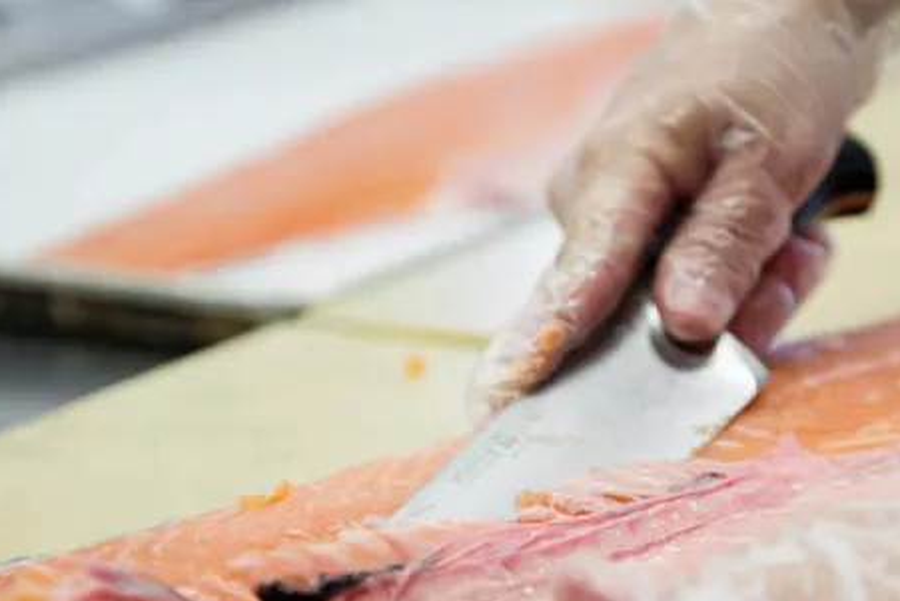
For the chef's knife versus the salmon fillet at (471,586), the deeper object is the chef's knife.
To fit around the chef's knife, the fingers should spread 4 centimeters.
